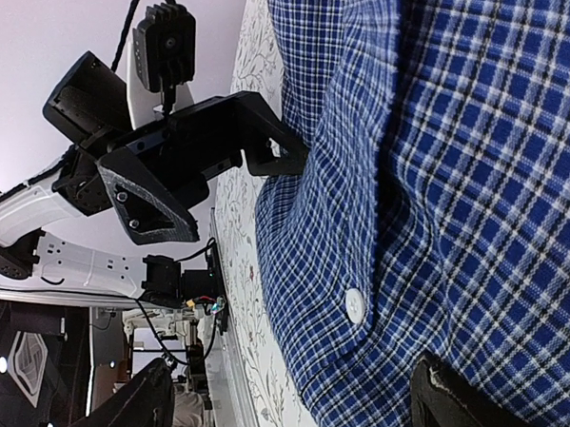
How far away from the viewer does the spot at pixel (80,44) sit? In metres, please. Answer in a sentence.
From the viewpoint of this photo, the spot at pixel (80,44) is 0.479 metres away.

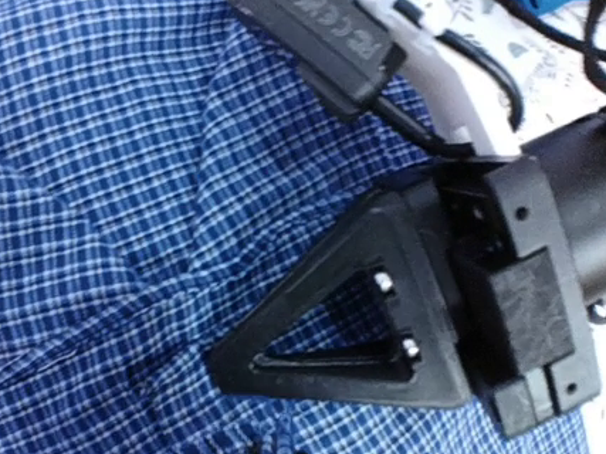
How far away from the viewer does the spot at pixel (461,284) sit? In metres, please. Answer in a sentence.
From the viewpoint of this photo, the spot at pixel (461,284) is 0.119 metres away.

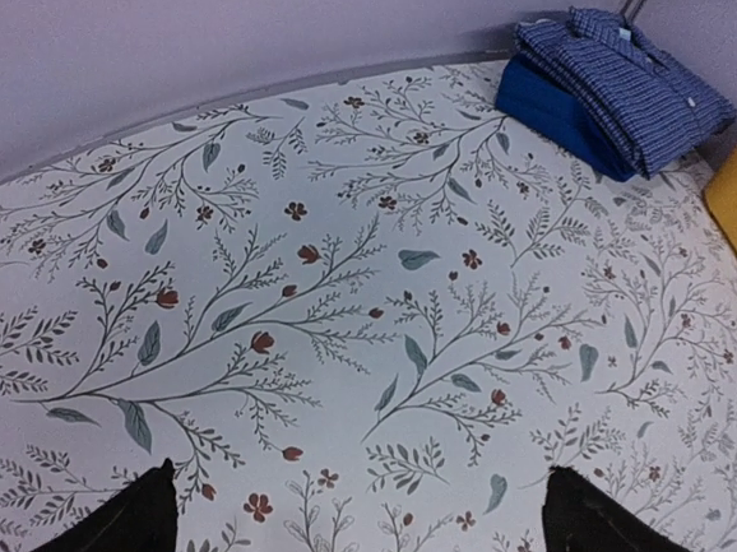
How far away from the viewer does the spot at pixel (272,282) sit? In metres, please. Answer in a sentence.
From the viewpoint of this photo, the spot at pixel (272,282) is 0.297 metres away.

